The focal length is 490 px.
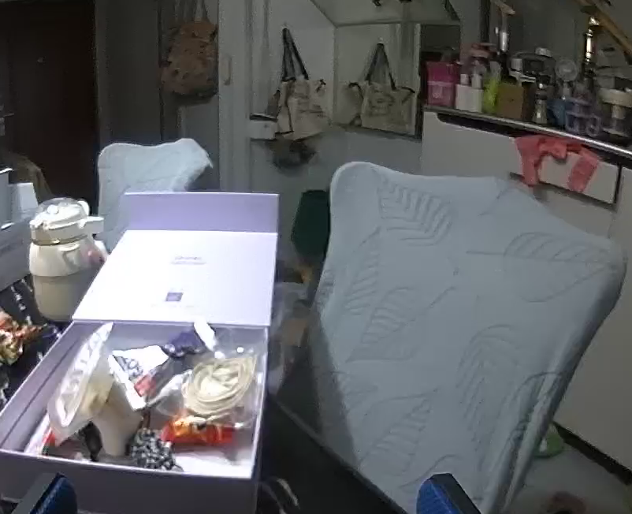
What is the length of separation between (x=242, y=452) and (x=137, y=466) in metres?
0.09

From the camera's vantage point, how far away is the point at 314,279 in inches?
91.36

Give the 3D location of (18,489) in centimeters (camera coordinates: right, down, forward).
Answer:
(-23.2, 17.6, 29.6)

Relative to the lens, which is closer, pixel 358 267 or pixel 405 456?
pixel 405 456

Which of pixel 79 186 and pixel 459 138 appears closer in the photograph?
pixel 459 138

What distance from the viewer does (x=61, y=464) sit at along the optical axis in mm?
287

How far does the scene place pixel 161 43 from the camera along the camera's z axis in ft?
9.71

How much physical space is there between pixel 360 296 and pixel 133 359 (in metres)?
0.37

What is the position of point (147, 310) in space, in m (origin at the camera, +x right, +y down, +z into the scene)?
(-0.184, 0.056, 0.509)

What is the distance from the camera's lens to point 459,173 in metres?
1.68

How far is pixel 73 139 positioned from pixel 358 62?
2423mm

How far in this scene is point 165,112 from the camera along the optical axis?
3.07 meters

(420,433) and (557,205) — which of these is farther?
(557,205)

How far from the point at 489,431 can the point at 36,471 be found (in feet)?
1.59

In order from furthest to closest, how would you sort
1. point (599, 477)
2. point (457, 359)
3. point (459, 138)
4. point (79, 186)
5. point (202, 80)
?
point (79, 186)
point (202, 80)
point (459, 138)
point (599, 477)
point (457, 359)

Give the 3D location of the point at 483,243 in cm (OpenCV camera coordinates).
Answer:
(21.7, -2.2, 60.7)

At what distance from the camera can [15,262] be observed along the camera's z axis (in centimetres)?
71.4

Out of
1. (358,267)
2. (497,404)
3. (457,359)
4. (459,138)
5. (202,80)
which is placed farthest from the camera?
(202,80)

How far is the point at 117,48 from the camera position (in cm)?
333.1

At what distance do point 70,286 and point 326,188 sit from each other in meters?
2.00

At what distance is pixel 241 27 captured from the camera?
198.4cm

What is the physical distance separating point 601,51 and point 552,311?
1.52m

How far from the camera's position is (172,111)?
2.89 metres
